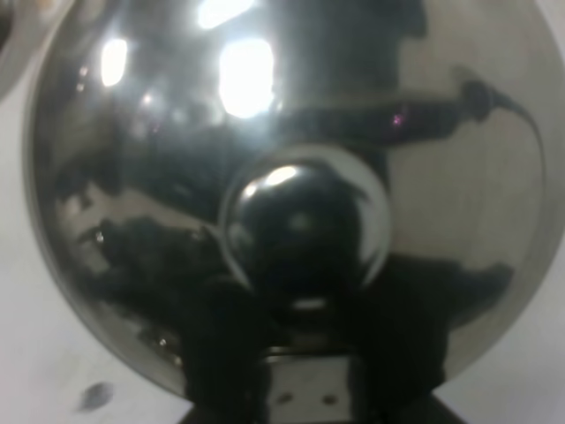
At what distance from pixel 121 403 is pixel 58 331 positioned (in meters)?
0.038

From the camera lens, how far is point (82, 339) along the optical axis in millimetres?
205

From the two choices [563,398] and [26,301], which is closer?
[26,301]

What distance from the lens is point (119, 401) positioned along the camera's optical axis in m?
0.212

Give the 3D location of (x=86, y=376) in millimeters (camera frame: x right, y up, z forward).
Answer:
(-75, -62, 207)

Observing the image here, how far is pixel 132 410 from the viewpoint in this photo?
21.4cm

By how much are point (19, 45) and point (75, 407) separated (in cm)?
13.6

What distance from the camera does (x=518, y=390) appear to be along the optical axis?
0.267m

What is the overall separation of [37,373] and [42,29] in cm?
12.6

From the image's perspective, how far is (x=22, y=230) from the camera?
0.196m

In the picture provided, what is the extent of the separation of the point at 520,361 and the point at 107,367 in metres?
0.195

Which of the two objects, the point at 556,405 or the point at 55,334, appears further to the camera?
the point at 556,405

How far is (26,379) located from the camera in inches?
7.95

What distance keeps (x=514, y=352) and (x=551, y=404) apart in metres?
0.037

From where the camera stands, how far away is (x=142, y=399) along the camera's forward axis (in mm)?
215

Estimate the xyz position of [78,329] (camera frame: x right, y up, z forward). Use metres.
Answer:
(-0.077, -0.043, 0.204)

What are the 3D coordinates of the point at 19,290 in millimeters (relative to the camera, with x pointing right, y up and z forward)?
(-97, -28, 199)

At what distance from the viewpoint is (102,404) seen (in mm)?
211

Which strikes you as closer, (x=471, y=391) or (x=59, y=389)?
(x=59, y=389)

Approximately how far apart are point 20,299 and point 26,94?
0.075 metres

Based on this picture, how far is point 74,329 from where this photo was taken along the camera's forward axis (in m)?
0.204
